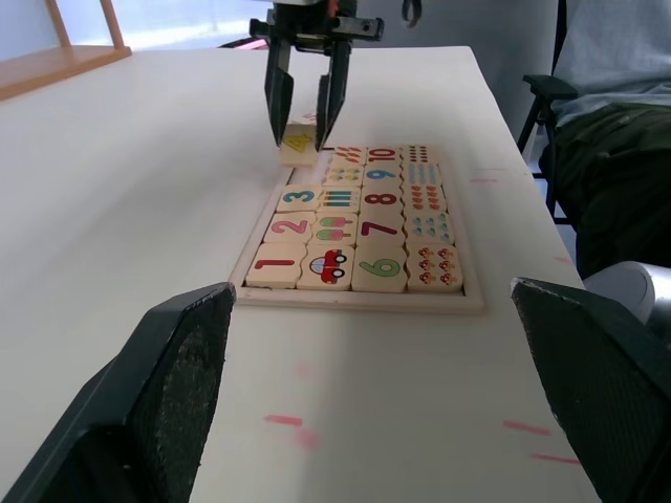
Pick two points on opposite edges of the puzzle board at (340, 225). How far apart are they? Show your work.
Physical size ≈ 13.2 cm
Opposite edges: (257, 222), (464, 230)
Apparent size = √((464 - 257)² + (230 - 222)²) = 207 px
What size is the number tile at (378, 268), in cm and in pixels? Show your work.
Physical size ≈ 2.7 cm
Opposite edges: (354, 268), (404, 270)
Apparent size = √((404 - 354)² + (270 - 268)²) = 50 px
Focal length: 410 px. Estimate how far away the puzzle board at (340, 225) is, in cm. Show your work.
Distance from the camera = focal length · physical size / apparent size = 410 · 13.2 / 207 = 26.1 cm
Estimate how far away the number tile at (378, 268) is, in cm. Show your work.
Distance from the camera = focal length · physical size / apparent size = 410 · 2.7 / 50 = 22.1 cm
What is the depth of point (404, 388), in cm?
16.9
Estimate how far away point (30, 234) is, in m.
0.275
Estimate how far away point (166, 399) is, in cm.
6.3
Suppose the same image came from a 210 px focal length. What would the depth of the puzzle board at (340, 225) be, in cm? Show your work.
Distance from the camera = focal length · physical size / apparent size = 210 · 13.2 / 207 = 13.4 cm
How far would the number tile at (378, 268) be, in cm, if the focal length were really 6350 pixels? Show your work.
Distance from the camera = focal length · physical size / apparent size = 6350 · 2.7 / 50 = 342.9 cm
